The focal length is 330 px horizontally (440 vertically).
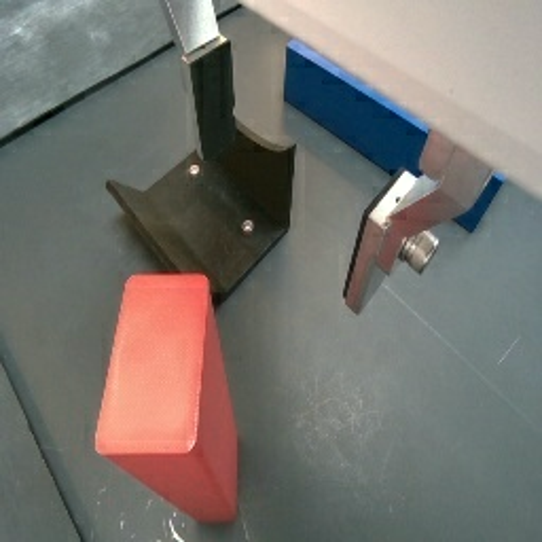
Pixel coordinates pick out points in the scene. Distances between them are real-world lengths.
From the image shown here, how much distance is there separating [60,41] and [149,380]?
407mm

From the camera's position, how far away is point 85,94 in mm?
388

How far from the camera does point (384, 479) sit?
21.7 cm

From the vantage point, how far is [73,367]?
0.248 m

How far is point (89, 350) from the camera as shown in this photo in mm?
254

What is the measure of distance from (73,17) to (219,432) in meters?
0.417

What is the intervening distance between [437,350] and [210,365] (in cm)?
21.4

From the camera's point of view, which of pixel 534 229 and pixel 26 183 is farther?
pixel 26 183

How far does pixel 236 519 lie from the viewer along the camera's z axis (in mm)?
207

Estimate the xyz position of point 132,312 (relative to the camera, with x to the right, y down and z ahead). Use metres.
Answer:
(-0.039, 0.009, 0.098)

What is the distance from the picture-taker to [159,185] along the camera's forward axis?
1.043ft

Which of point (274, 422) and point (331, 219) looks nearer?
point (274, 422)

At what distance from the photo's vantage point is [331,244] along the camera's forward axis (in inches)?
11.73

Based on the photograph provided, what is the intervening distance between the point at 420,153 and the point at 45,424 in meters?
0.347

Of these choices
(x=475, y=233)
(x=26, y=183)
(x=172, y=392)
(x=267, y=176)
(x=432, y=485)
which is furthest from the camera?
(x=26, y=183)

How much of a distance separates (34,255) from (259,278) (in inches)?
7.93

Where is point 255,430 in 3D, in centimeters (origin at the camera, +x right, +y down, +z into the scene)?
(-0.7, 8.4, 23.0)

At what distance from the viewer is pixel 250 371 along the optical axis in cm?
24.8

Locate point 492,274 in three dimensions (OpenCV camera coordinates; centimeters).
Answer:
(19.8, 0.2, 28.5)

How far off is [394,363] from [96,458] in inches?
8.63

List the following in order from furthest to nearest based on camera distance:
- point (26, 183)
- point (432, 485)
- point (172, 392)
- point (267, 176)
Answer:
point (26, 183), point (267, 176), point (432, 485), point (172, 392)

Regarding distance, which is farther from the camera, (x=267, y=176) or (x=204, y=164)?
(x=204, y=164)

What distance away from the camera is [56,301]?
27.2cm
